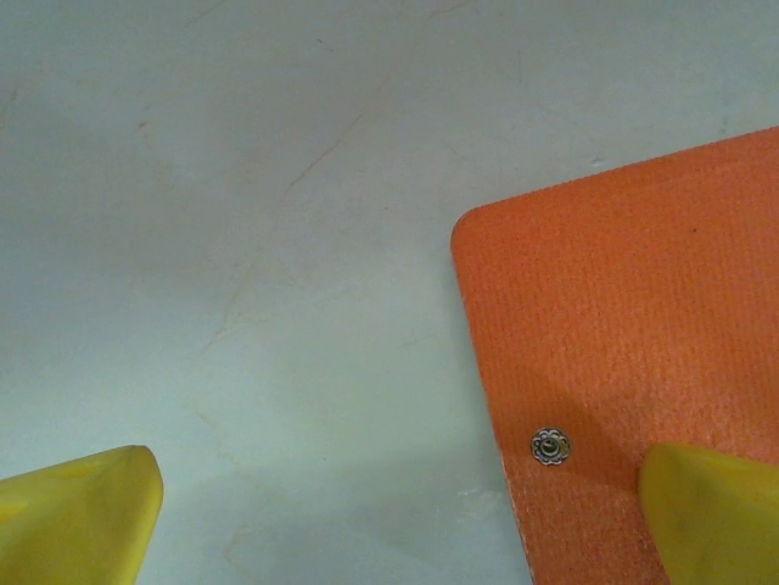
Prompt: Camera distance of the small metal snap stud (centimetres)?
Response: I'd estimate 9.8 cm.

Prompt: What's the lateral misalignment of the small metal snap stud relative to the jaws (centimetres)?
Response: That's 3.1 cm right.

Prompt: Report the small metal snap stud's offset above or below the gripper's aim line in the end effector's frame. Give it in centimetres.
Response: Offset is 0.1 cm up.

